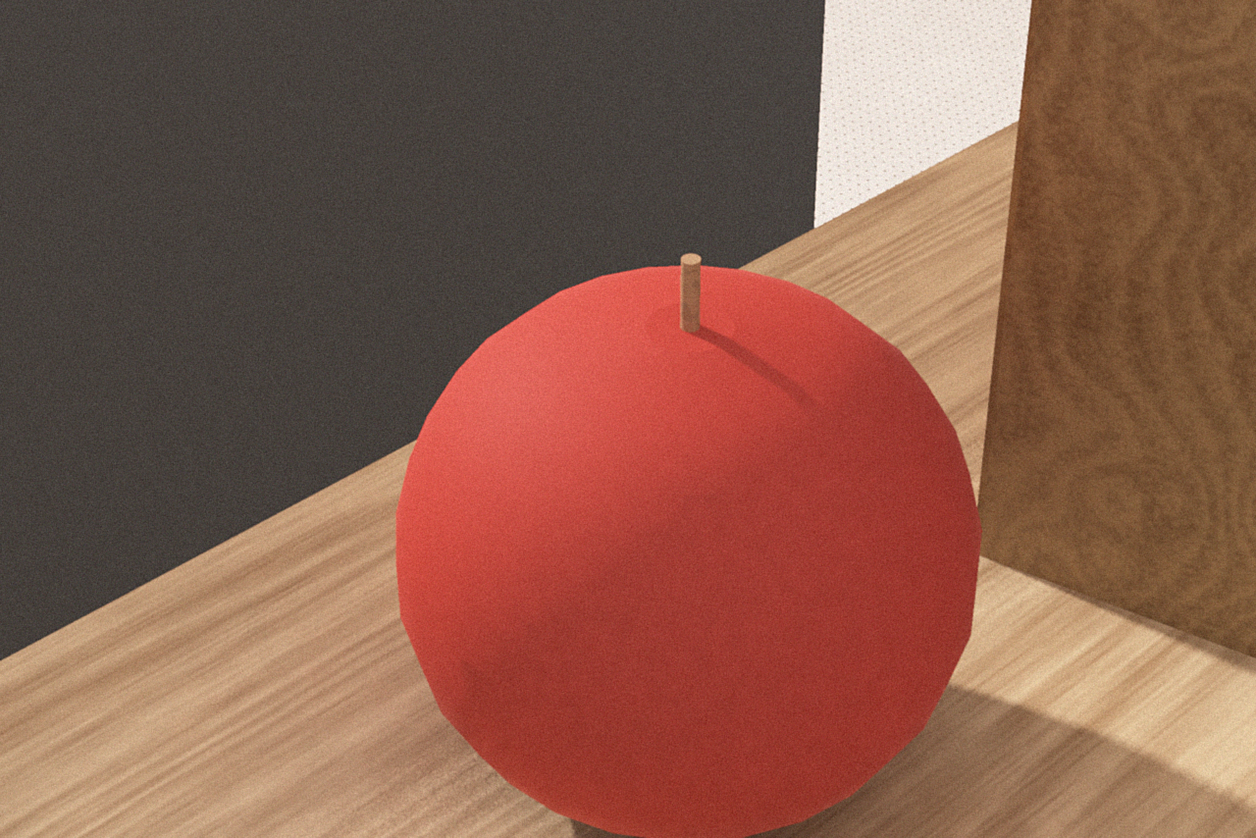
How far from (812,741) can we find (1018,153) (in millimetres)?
99

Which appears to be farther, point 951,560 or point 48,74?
point 48,74

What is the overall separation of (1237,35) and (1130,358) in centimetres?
5.4

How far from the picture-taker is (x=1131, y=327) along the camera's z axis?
335 millimetres

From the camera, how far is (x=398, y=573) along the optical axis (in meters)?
0.31

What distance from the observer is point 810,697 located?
28.4cm

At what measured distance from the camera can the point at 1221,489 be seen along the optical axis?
341mm

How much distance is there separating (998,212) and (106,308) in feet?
1.02

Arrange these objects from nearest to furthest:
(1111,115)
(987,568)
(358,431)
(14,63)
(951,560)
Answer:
(951,560)
(1111,115)
(987,568)
(14,63)
(358,431)

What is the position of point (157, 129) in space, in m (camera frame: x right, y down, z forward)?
(-0.133, -0.082, 0.659)

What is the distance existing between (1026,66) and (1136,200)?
2.5 cm

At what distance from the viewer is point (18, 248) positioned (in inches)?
25.33

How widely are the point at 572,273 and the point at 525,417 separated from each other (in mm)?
527

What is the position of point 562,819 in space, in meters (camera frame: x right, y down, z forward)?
(-0.009, 0.056, 0.327)

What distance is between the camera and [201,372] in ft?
2.34

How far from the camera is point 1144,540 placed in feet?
1.16

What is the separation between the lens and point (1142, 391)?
340 millimetres

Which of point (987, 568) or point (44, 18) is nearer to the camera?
point (987, 568)

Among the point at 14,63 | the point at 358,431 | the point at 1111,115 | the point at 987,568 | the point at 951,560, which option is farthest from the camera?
the point at 358,431

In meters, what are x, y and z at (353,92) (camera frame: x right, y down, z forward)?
(-0.083, -0.099, 0.706)

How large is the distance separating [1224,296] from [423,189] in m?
0.45

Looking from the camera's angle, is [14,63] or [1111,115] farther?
[14,63]

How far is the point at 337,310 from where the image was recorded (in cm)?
74.1
